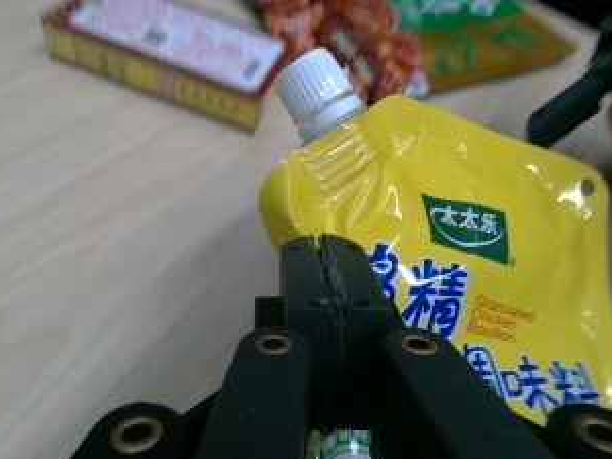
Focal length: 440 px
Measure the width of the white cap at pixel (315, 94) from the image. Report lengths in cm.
2.1 cm
